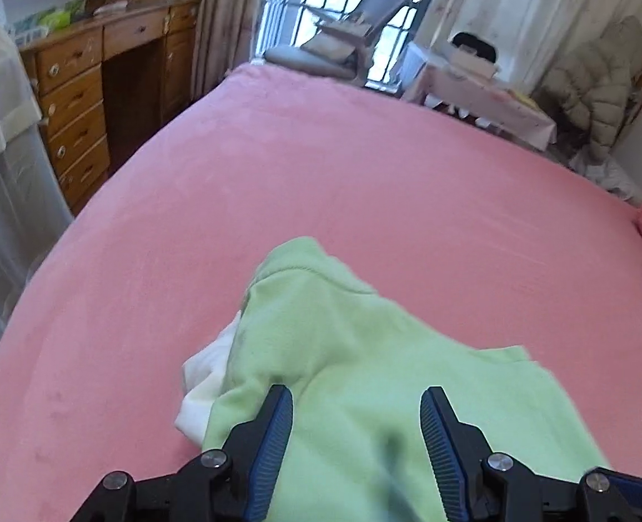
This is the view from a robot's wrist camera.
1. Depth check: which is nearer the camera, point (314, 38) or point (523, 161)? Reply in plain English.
Point (523, 161), by the look of it.
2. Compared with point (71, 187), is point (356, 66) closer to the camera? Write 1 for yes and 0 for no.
0
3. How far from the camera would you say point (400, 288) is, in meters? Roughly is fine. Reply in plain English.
Estimated at 0.46 m.
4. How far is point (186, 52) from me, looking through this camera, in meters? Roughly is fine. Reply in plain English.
The depth is 1.44 m.
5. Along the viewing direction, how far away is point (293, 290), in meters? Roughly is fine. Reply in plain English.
It's about 0.20 m away.
